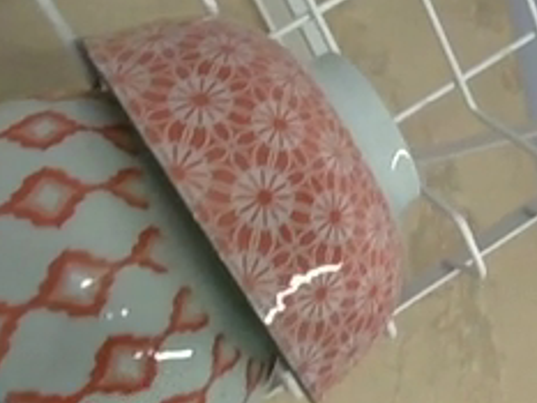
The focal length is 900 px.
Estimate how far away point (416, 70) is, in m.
0.503
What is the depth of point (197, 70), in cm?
19.4
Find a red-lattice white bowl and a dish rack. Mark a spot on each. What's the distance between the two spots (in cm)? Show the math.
Red-lattice white bowl: pixel (268, 169), depth ≈ 19.3 cm
Dish rack: pixel (293, 14), depth ≈ 40.1 cm
Offset across the image ≈ 9.6 cm
Depth offset = 40.1 − 19.3 = 20.8 cm
Total distance = √(offset across the image² + depth offset²) = √(9.6² + 20.8²) = 22.9 cm
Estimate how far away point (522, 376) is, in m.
0.573
